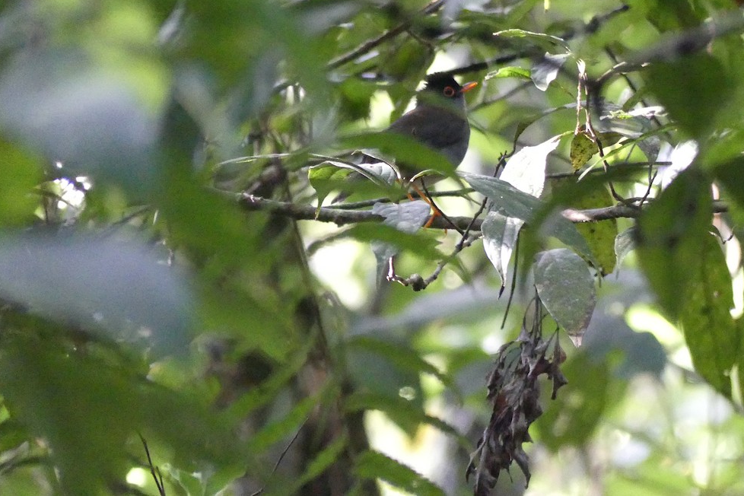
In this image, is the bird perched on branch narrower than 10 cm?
yes

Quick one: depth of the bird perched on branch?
roughly 101.8 cm

